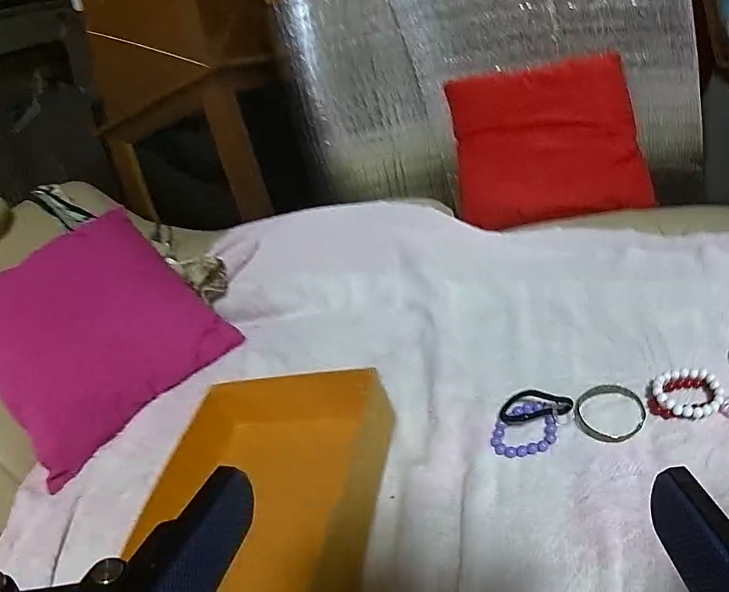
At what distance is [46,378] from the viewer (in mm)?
566

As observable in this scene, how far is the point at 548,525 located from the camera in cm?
29.6

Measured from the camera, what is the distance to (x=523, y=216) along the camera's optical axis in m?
0.869

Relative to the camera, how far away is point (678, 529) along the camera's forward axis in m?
0.075

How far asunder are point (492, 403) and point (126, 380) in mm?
512

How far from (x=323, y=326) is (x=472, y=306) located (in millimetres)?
222

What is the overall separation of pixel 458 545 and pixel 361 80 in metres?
1.070

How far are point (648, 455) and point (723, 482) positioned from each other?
0.225 feet

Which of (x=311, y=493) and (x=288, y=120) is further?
(x=288, y=120)

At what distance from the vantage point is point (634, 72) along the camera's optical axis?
2.836 ft

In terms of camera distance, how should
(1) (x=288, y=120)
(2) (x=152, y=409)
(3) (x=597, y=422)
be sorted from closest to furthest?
(3) (x=597, y=422)
(2) (x=152, y=409)
(1) (x=288, y=120)

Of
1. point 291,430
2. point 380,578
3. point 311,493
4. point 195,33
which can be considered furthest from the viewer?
point 195,33

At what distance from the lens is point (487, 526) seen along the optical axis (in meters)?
0.314

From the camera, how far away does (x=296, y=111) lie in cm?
117.3

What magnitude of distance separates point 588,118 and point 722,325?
2.016 ft

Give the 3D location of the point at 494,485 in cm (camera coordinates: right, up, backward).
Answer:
(10.1, -15.3, -34.6)

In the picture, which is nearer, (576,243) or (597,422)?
(597,422)

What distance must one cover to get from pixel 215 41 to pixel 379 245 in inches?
26.76

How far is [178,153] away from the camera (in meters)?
1.102

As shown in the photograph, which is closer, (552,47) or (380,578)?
(380,578)

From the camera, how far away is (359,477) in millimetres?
348

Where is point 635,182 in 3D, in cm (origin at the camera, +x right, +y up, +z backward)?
(53.3, 24.1, -81.3)

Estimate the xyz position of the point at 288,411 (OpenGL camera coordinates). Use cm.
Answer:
(-8.3, -12.1, -48.7)
